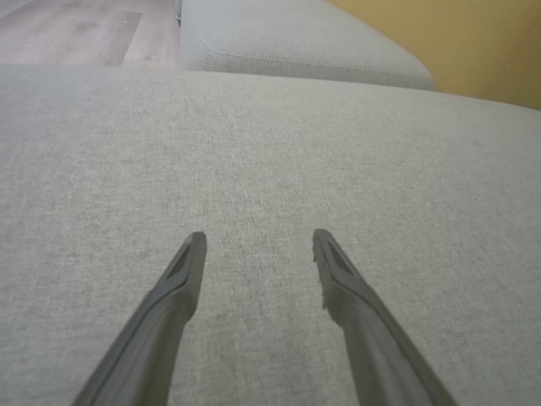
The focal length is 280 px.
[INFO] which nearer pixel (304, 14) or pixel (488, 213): pixel (488, 213)
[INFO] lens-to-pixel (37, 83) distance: 224 mm
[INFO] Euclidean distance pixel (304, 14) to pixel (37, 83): 724 mm
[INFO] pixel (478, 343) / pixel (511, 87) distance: 715 mm
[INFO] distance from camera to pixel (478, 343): 127 mm
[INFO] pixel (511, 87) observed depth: 605 mm
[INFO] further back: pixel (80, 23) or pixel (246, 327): pixel (80, 23)
